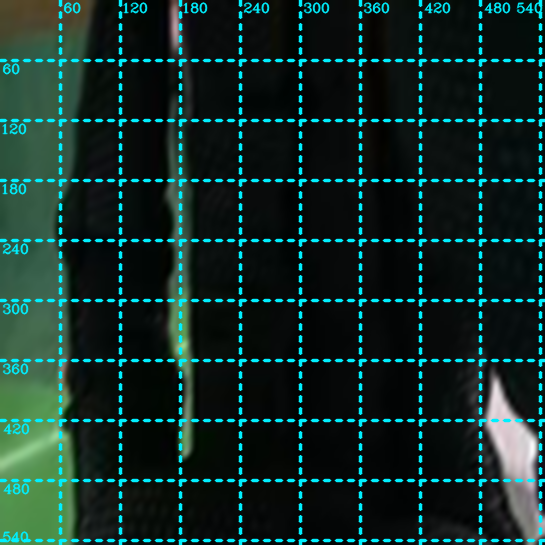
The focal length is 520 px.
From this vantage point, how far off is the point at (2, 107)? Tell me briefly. Around 66.1 centimetres.
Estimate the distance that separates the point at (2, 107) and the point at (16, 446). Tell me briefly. Best guess: 53.8 centimetres.
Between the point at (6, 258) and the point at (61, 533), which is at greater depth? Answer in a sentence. The point at (61, 533) is the farther one.
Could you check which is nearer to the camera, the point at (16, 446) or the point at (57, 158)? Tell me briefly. Looks like the point at (57, 158).
